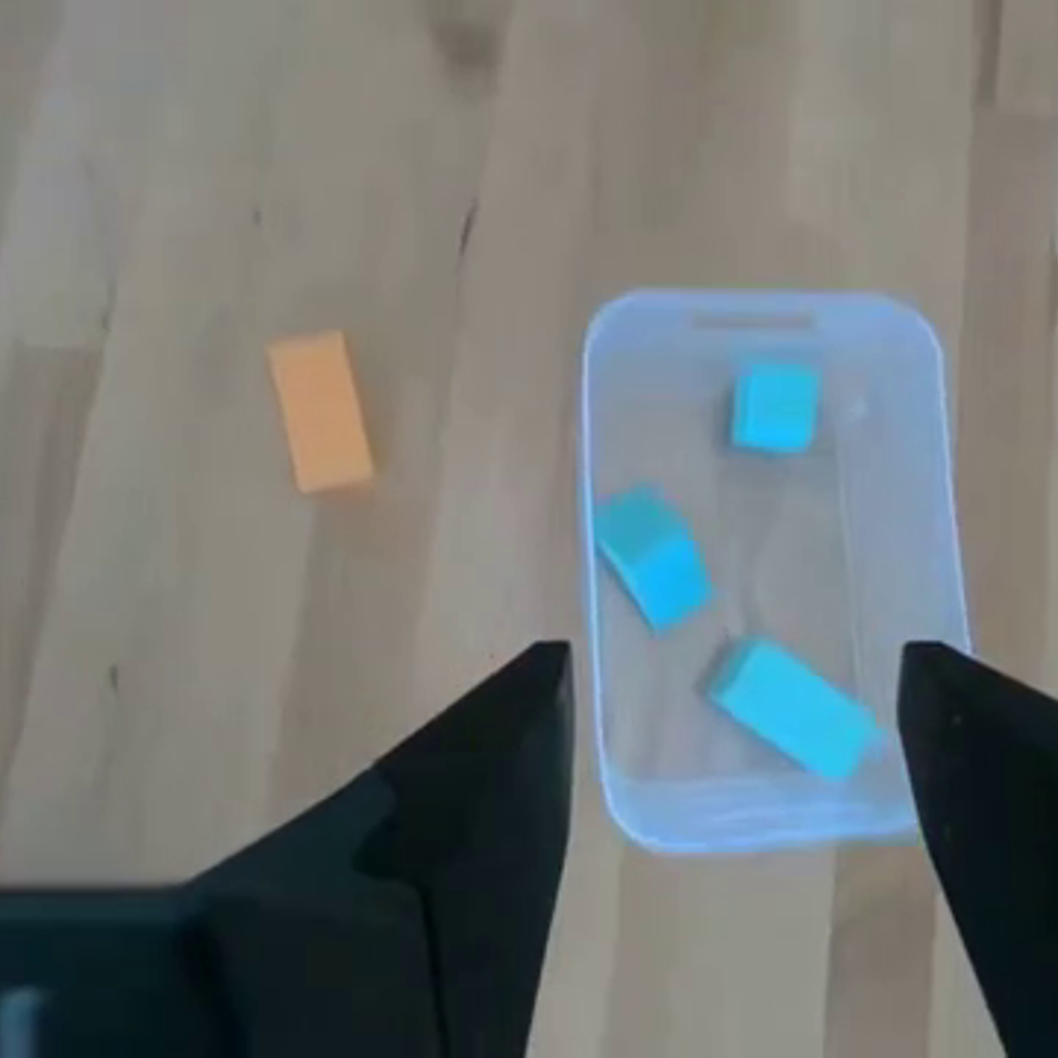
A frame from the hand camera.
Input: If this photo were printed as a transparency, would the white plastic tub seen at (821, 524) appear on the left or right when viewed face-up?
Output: right
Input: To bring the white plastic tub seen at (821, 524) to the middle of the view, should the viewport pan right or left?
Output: right
